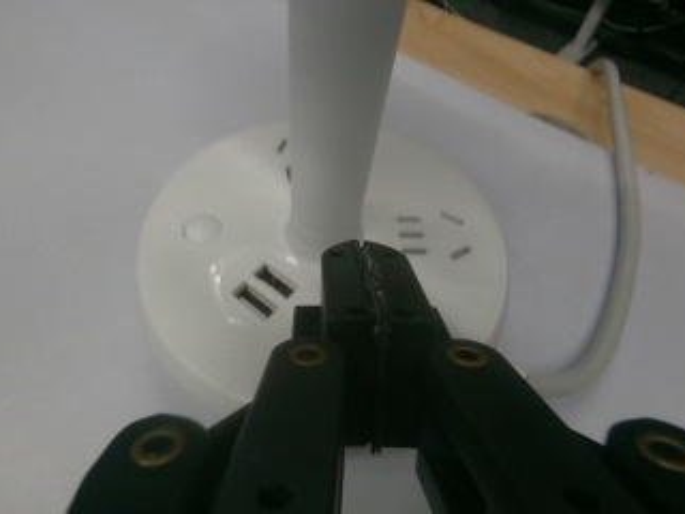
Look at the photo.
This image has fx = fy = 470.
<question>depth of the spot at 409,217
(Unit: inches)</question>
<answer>approximately 6.1 inches</answer>
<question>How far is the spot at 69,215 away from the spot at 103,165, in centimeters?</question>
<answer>approximately 2.9 centimeters</answer>
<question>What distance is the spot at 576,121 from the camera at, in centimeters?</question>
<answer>approximately 27.5 centimeters</answer>
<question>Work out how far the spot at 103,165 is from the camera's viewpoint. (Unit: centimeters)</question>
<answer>approximately 19.5 centimeters</answer>
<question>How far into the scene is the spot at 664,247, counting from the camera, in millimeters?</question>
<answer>approximately 200 millimeters</answer>
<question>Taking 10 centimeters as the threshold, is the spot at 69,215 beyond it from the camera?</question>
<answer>yep</answer>
